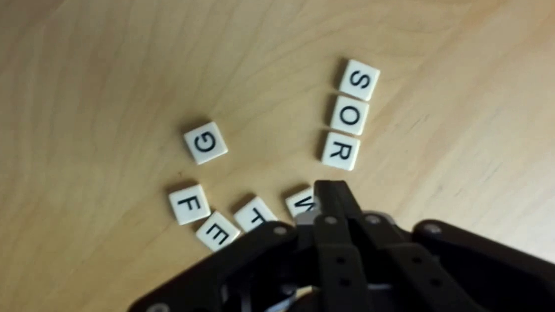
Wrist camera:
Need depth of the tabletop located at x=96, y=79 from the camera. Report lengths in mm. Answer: 194
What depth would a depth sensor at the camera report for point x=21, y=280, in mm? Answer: 197
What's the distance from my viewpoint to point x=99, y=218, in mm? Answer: 199
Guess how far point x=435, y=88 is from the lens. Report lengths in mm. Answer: 214
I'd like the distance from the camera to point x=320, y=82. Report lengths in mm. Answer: 206
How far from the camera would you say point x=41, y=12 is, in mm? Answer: 189
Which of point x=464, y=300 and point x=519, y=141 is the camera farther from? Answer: point x=519, y=141
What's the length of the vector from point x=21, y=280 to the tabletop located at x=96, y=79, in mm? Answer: 119
